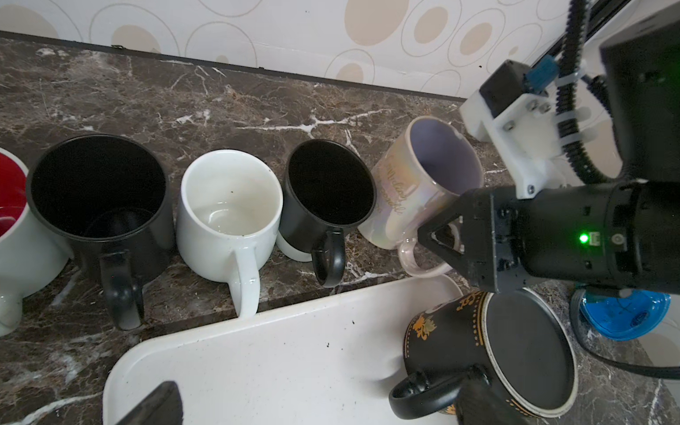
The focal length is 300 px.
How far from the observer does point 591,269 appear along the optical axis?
6.80 inches

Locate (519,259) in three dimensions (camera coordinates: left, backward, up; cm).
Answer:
(-12.0, -20.5, -3.0)

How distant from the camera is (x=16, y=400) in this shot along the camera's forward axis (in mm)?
187

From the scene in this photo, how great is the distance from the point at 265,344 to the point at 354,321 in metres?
0.100

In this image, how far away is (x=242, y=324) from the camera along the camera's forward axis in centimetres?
26.7

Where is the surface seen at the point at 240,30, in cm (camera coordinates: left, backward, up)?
(14.6, -43.7, 24.5)

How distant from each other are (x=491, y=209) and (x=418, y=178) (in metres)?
0.081

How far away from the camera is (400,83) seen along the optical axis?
62.0 centimetres

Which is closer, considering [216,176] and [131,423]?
[131,423]

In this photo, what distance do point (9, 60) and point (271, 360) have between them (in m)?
0.406

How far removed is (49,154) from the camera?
0.614 ft

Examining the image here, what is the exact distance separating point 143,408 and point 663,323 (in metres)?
0.790

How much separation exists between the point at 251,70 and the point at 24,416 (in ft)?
1.438

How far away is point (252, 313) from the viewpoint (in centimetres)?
24.6

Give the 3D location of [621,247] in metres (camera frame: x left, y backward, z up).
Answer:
(-0.144, -0.160, -0.018)

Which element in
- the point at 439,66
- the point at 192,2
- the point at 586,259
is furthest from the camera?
the point at 439,66

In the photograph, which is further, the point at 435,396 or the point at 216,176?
the point at 216,176

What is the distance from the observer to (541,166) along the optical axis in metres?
0.216

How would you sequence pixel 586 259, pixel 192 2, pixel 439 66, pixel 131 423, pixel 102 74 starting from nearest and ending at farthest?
pixel 131 423, pixel 586 259, pixel 102 74, pixel 192 2, pixel 439 66

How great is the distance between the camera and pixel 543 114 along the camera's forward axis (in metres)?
0.213

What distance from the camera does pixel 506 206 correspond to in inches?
7.90

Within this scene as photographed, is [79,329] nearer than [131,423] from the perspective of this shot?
No

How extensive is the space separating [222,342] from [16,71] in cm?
34.7
